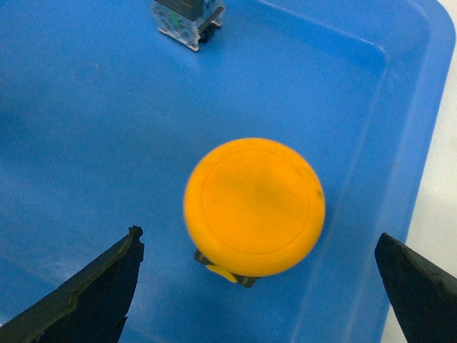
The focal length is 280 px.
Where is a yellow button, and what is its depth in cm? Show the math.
Location: (254, 203)
Edge pixels: (191, 175), (317, 238)
Apparent span = √((317 - 191)² + (238 - 175)²) = 141 px
Physical span ≈ 3.9 cm
Depth = focal length × physical span / apparent span = 280 × 3.9 / 141 = 7.7 cm
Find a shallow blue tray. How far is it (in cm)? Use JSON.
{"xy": [113, 110], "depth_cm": 16.9}
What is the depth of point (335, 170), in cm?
16.0
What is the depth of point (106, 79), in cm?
17.8
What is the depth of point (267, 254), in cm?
7.4
